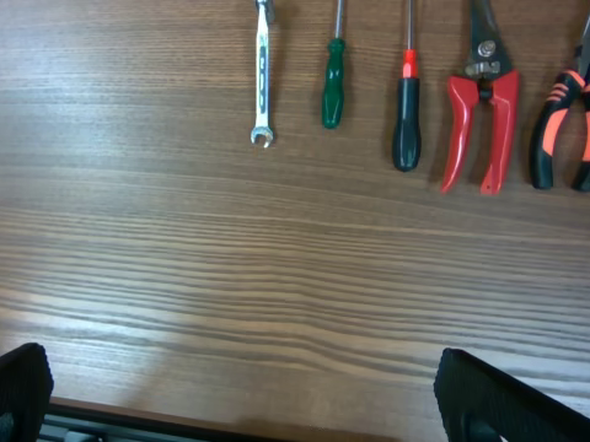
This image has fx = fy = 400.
For the arm to point straight at the wrench, its up/down shift in the gripper's own frame is 5.5 cm up.
The left-right offset of the wrench with respect to the end effector is 1.6 cm to the right.
For the fingertips to be even with the pliers at pixel (489, 84), the arm must advance 26.5 cm.
Depth-wise, along the approach, the wrench lies in front of the fingers by 29.6 cm.
